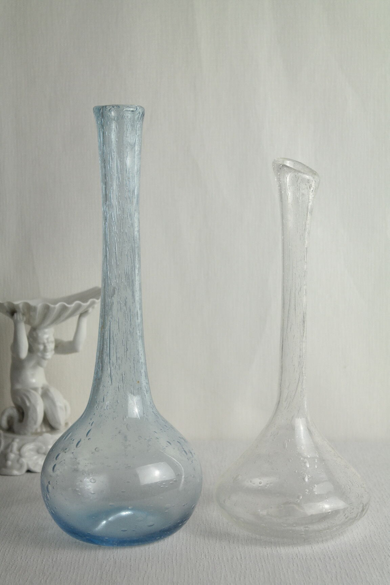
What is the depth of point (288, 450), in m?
1.014
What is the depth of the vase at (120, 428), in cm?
106.5
